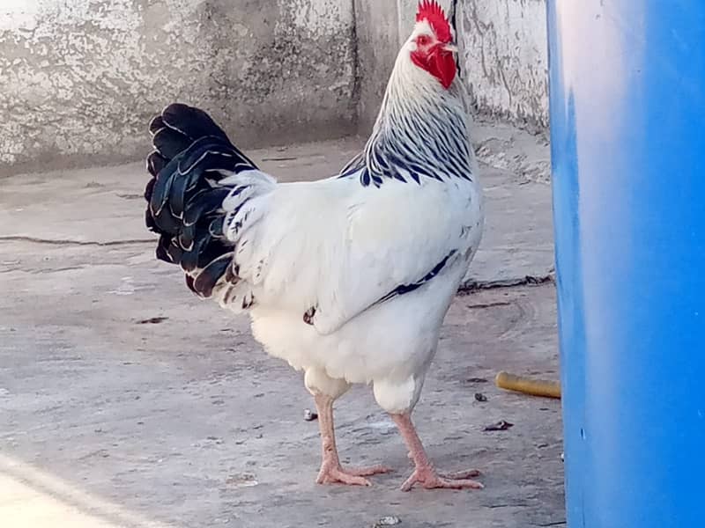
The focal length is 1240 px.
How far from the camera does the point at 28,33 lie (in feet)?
23.2

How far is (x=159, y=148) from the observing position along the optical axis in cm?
287

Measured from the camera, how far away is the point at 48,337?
425cm

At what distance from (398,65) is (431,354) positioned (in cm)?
70

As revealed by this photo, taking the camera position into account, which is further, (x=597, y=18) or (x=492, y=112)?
(x=492, y=112)

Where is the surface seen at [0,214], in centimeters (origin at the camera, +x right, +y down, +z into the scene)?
(-176, -25, 621)

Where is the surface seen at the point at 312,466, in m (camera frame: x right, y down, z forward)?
(-0.10, 0.50, 3.07)

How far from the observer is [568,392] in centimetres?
203

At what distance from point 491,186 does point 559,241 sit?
13.0 feet

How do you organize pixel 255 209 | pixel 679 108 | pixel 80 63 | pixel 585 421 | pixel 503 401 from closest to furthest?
pixel 679 108
pixel 585 421
pixel 255 209
pixel 503 401
pixel 80 63

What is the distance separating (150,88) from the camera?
24.0ft

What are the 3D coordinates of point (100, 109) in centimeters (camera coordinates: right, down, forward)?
(-147, -90, 725)

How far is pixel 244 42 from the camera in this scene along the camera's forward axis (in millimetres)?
7426

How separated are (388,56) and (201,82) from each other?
1.14 metres

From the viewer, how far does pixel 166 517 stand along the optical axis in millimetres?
2805

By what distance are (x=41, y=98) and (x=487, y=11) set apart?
2.63 metres

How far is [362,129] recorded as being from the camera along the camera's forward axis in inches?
299

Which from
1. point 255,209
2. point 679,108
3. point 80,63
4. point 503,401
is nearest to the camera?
point 679,108

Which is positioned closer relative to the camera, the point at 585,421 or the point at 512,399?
the point at 585,421

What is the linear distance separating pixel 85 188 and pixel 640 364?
5322 millimetres

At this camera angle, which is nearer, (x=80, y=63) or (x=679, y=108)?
(x=679, y=108)

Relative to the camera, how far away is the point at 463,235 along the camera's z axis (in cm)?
281

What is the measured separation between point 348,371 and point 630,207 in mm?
1231
